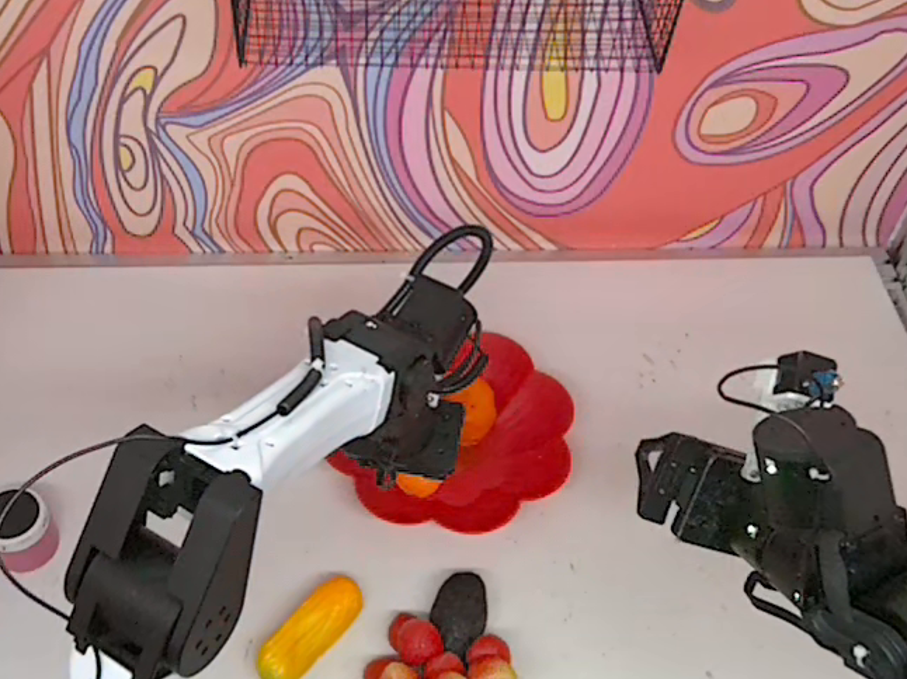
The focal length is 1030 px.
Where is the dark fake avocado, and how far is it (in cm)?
(459, 608), 90.6 cm
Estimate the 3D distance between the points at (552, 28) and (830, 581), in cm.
67.6
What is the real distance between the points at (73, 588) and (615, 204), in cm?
84.0
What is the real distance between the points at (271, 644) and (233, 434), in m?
0.32
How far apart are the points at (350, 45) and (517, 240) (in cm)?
33.5
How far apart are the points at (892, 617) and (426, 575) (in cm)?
47.6
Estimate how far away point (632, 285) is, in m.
1.23
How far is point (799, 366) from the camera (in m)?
0.69
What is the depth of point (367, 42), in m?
1.07
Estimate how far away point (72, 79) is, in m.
1.09
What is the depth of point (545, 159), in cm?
118.5
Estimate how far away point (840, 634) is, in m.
0.56
